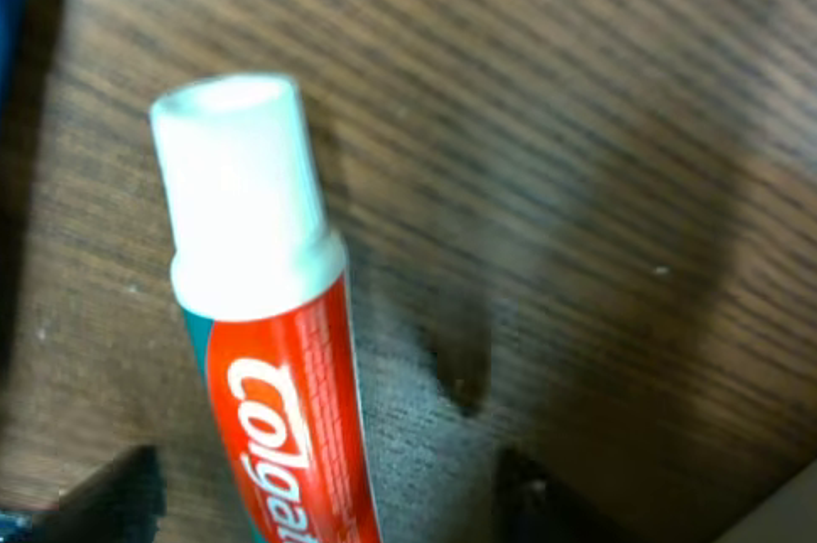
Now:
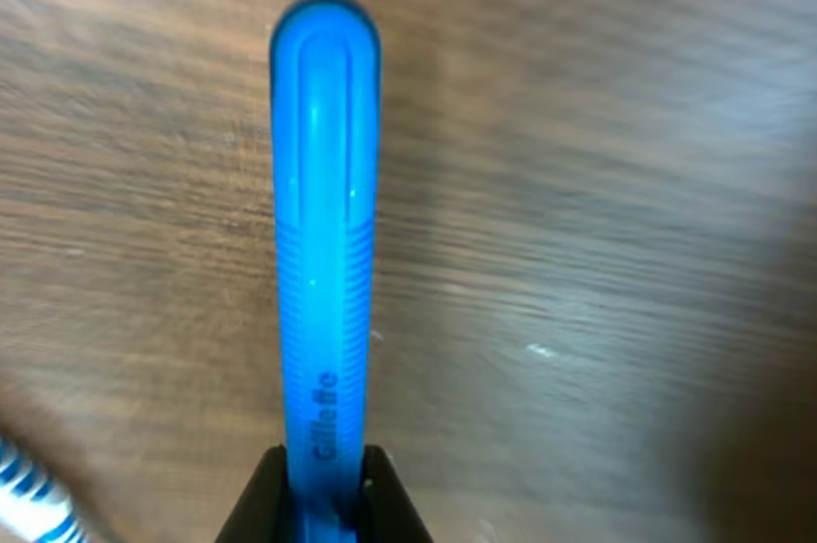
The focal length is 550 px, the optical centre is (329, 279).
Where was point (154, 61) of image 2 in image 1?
out of view
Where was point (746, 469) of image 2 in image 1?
out of view
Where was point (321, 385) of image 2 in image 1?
moved
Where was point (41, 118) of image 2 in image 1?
out of view
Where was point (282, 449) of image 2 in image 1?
on the gripper
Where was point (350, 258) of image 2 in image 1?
moved
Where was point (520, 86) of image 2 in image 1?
[196, 57]
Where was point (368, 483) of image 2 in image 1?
on the gripper
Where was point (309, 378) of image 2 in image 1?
moved
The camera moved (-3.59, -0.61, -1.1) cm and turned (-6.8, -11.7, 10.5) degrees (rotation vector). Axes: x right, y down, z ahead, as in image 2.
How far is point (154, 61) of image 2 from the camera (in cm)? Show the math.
Match in image 1: out of view, so can't triangulate
Estimated depth ≈ 7.6 cm
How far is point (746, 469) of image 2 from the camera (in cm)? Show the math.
Match in image 1: out of view, so can't triangulate
Estimated depth ≈ 13.3 cm
